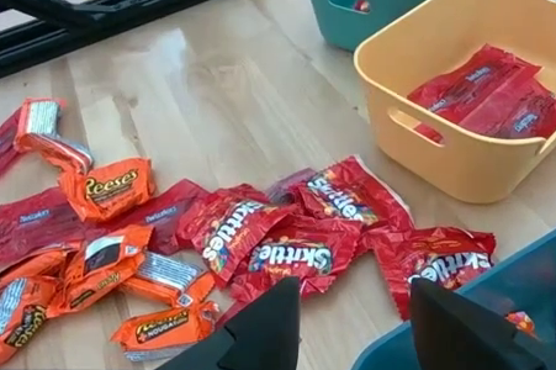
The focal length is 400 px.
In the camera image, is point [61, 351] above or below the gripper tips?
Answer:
Below
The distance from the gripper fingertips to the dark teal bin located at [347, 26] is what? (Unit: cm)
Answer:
34.4
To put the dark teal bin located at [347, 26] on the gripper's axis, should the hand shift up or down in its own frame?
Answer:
up
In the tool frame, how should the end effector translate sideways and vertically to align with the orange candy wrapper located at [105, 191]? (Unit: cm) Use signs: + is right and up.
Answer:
[-18.5, -3.6]
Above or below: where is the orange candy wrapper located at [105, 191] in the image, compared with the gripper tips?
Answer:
Above
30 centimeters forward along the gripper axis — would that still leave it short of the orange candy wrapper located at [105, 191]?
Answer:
No
